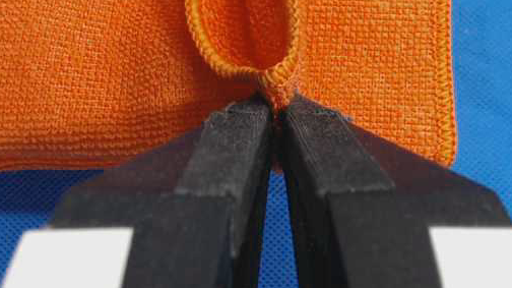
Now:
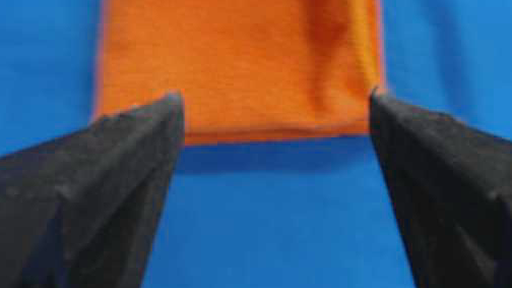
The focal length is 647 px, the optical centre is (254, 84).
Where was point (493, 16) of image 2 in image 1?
out of view
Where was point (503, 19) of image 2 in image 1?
out of view
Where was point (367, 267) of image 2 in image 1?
out of view
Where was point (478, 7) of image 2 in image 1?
out of view
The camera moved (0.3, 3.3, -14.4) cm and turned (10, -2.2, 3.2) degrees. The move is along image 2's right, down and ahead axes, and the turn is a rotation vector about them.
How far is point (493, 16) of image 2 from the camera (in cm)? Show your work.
Match in image 1: out of view, so can't triangulate
Depth ≈ 34.8 cm
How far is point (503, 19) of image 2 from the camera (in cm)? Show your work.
Match in image 1: out of view, so can't triangulate
Depth ≈ 34.6 cm
